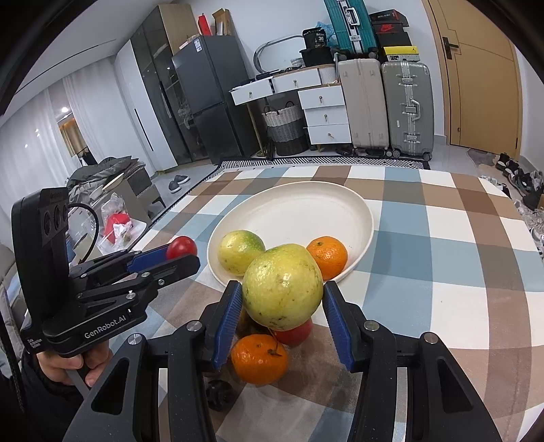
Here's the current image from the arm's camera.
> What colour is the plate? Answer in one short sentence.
The plate is white.
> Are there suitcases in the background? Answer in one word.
Yes
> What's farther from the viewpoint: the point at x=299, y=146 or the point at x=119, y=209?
the point at x=299, y=146
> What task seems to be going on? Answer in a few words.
Picking up fruit by a plate.
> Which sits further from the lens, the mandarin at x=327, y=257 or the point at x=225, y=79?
the point at x=225, y=79
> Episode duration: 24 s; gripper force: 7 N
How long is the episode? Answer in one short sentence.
The episode is 24 s long.
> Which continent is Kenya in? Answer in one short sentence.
Kenya is in Africa.
